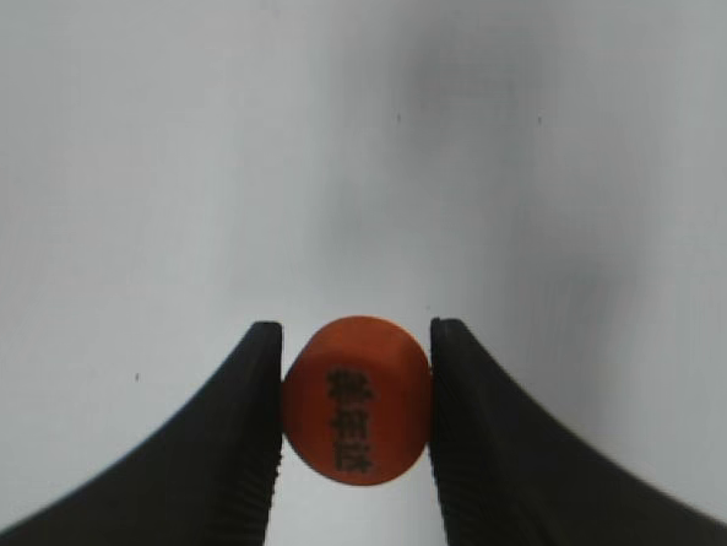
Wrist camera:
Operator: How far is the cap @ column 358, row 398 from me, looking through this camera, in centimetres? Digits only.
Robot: 10.6
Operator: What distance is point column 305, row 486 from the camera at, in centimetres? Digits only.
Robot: 22.7
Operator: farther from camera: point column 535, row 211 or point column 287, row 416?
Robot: point column 535, row 211
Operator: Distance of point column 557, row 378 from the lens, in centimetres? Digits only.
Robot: 21.8
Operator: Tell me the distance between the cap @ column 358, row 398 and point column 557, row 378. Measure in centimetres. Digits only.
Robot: 13.4
